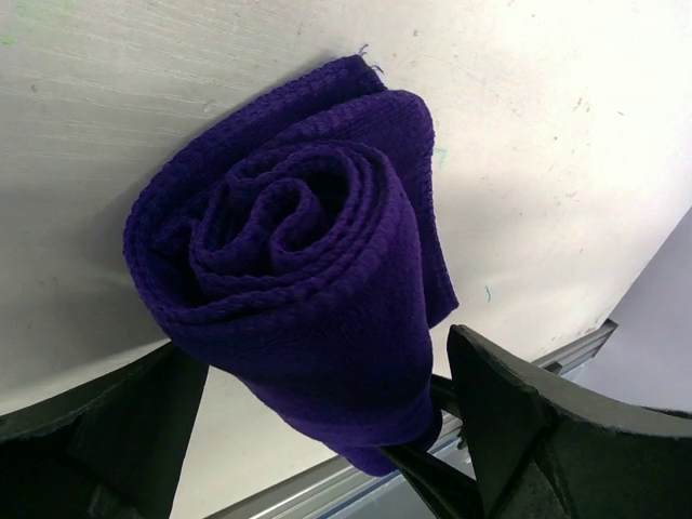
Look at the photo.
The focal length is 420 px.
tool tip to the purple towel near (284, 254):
66mm
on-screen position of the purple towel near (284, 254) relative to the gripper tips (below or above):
above
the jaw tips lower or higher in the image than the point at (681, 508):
higher
